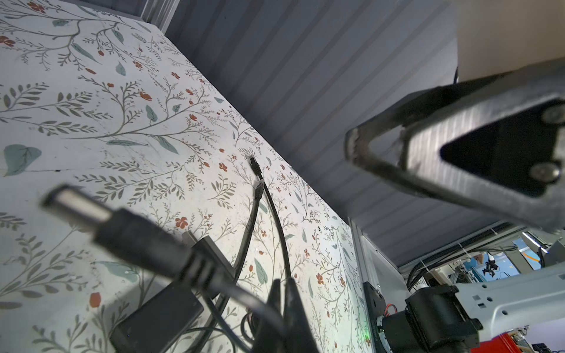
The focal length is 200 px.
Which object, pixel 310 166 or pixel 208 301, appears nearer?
pixel 208 301

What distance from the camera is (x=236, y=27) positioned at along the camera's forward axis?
1.549 ft

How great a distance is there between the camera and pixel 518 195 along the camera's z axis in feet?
0.277

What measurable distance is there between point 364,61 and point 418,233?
1.670ft

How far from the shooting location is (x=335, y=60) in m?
0.464

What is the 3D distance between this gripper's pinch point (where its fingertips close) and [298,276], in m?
0.246

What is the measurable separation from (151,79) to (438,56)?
0.574 metres

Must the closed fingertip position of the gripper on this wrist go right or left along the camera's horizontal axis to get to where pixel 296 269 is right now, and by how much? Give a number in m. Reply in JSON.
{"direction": "right", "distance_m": 0.023}

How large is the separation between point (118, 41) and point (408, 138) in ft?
1.494

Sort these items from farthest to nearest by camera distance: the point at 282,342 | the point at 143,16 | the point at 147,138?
the point at 143,16, the point at 147,138, the point at 282,342

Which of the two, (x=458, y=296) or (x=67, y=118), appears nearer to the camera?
(x=67, y=118)

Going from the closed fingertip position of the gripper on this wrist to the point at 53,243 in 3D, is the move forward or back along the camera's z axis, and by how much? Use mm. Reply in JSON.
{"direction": "forward", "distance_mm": 53}

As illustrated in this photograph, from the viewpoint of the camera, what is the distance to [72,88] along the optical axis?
0.227m

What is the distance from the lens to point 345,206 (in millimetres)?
628

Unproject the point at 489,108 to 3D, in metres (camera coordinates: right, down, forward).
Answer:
(0.080, -0.025, 0.076)

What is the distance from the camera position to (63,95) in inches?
8.45

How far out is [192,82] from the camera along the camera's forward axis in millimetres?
426

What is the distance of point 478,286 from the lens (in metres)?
0.310

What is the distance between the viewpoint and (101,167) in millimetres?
200

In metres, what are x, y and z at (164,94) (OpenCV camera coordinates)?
(-0.202, -0.131, 0.337)

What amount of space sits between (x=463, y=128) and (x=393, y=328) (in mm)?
410

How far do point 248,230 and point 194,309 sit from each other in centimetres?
13.9

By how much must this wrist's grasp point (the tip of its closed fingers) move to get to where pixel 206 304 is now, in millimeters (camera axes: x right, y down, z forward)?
(-76, 68, 103)

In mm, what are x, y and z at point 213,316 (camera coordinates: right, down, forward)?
(-67, 128, 193)

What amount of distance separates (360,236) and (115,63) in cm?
68.4

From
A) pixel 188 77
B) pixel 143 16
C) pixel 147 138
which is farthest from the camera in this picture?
pixel 143 16

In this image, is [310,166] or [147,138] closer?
[147,138]
